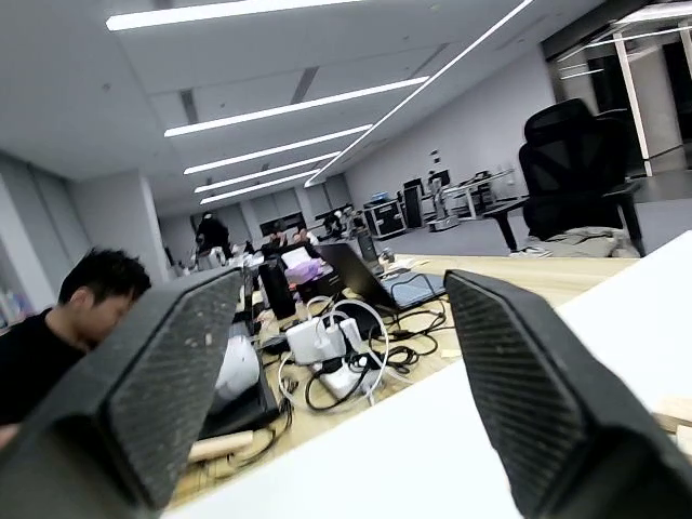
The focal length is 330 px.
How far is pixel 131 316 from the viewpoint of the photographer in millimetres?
65

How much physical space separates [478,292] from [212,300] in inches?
2.49

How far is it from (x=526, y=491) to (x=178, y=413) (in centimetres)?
6.9

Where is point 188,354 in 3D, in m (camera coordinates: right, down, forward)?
(-0.033, 0.018, 0.069)

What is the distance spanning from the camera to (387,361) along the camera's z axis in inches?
24.28

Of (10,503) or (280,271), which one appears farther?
(280,271)

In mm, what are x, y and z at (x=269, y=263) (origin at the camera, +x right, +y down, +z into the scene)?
(-270, -22, 1172)

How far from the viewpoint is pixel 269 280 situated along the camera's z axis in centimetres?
117.0

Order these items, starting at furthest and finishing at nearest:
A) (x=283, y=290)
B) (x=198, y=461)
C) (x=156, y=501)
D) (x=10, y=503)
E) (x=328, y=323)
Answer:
(x=283, y=290)
(x=328, y=323)
(x=198, y=461)
(x=156, y=501)
(x=10, y=503)

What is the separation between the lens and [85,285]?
86.6cm

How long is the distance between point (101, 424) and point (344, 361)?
1.961 ft

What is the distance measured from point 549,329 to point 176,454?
0.08 m

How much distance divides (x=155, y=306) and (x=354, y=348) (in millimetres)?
588

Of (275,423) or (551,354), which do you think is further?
(275,423)

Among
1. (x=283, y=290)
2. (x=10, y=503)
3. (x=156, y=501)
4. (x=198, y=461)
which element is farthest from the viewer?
(x=283, y=290)

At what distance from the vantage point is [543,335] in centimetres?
6.0

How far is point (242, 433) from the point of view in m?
0.55

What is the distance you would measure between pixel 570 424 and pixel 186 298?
0.237ft

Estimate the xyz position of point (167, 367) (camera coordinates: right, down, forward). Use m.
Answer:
(-0.034, 0.019, 0.062)

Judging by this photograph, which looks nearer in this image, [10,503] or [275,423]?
[10,503]

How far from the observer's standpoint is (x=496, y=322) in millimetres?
70

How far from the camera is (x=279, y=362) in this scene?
0.82 metres

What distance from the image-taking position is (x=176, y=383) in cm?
6.6
